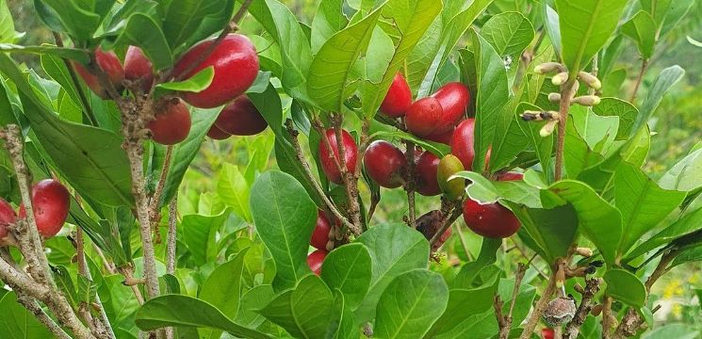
Input: Would you mind estimating how wide the glossy red fruit at (x=225, y=69) is?
Output: 0.017 m.
Input: Is the glossy red fruit at (x=225, y=69) or is the green leaf at (x=488, y=99) the farther one from the camera?
Output: The green leaf.
Input: Q: distance between the yellow-green fruit at (x=447, y=172) and the glossy red fruit at (x=225, y=69)?
Output: 0.082 m.
Input: Teleop here, how wide is the yellow-green fruit at (x=447, y=172) so I can set the jaws?
Output: 0.008 m.
